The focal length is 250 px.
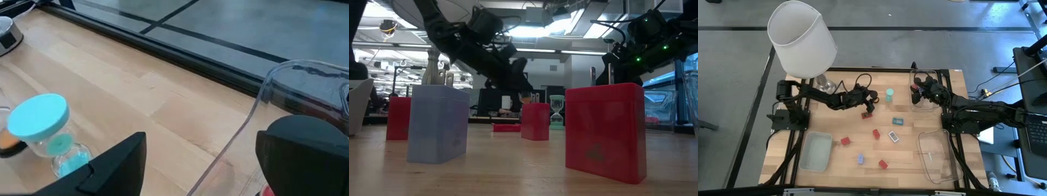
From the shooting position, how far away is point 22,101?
361 millimetres

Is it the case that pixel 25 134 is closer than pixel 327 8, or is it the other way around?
pixel 25 134

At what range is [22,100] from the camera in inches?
14.27

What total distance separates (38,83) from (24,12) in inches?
11.91

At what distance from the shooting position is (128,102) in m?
0.332

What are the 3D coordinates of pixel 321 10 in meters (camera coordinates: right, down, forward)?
(1.304, -0.781, 2.180)

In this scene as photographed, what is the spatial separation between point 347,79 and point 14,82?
1.440 feet

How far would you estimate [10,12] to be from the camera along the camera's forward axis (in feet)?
1.940

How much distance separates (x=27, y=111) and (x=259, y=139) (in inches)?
6.82

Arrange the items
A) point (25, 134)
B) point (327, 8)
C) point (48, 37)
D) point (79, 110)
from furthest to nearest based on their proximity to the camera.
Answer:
1. point (327, 8)
2. point (48, 37)
3. point (79, 110)
4. point (25, 134)

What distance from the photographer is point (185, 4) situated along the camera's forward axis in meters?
2.589

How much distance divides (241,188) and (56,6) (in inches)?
22.34

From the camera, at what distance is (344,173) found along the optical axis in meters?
0.060

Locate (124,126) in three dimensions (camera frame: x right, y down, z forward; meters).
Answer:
(-0.059, 0.034, 0.300)

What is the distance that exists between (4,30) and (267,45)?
176.4 centimetres

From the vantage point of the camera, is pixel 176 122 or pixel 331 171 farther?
pixel 176 122

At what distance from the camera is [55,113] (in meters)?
0.188

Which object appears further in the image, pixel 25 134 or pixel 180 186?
pixel 180 186

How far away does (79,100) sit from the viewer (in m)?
0.348

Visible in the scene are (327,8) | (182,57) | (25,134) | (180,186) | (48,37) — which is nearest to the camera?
(25,134)

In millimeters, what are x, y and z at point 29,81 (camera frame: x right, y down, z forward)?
(-226, -26, 394)

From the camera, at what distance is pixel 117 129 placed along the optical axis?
29.9 centimetres

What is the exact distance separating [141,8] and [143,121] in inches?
100.69
